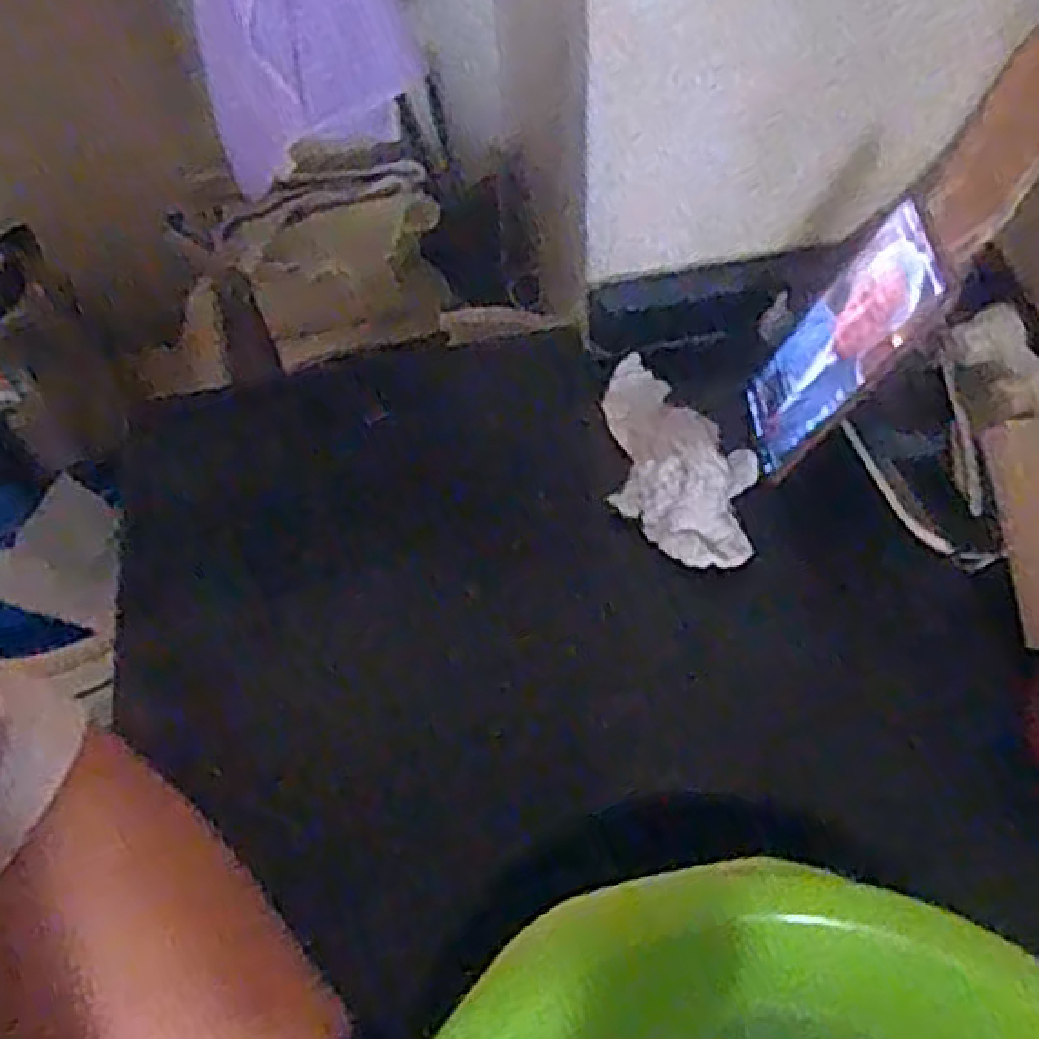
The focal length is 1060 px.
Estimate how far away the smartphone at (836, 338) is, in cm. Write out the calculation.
Edges: (934, 242), (755, 446)
Real size parallel to the image plane ≈ 14.4 cm
Size in pixels = √((934 - 755)² + (446 - 242)²) = 271 px
Depth = focal length × real size / size in pixels = 1060 × 14.4 / 271 = 56.3 cm
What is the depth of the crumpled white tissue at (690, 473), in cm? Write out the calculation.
Edges: (604, 419), (753, 548)
Real size parallel to the image plane ≈ 11.3 cm
Size in pixels = √((753 - 604)² + (548 - 419)²) = 197 px
Depth = focal length × real size / size in pixels = 1060 × 11.3 / 197 = 60.8 cm
